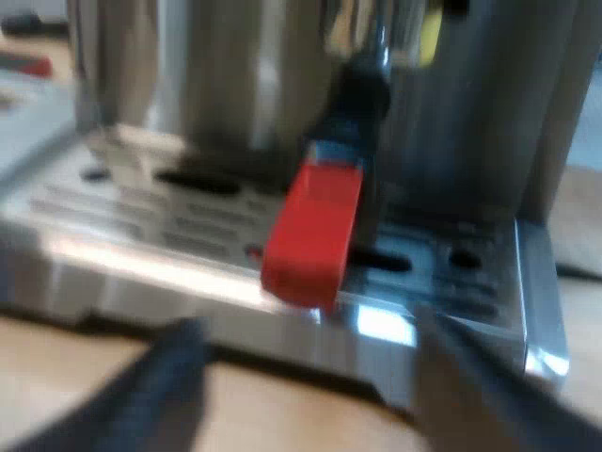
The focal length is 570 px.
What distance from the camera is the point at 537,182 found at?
34.0cm

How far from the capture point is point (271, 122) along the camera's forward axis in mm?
359

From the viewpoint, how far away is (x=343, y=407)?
1.005ft

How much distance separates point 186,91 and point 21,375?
18.9cm

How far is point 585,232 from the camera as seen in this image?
0.385 metres

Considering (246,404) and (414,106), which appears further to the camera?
(414,106)

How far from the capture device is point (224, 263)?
12.16 inches

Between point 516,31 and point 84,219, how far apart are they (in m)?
0.258

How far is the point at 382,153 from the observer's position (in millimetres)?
355

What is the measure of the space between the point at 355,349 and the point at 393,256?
0.068 meters

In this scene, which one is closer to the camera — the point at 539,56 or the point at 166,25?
the point at 539,56

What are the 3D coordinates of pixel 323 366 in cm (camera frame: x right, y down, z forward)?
(0.7, 6.3, 28.0)

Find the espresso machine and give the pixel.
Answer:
(235, 74)

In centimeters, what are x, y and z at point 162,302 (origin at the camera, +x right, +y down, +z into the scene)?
(-7.4, 3.4, 29.1)

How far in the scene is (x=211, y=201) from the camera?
0.359 meters

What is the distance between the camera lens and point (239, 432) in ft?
0.953

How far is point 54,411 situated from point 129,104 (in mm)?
192

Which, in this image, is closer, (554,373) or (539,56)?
(554,373)
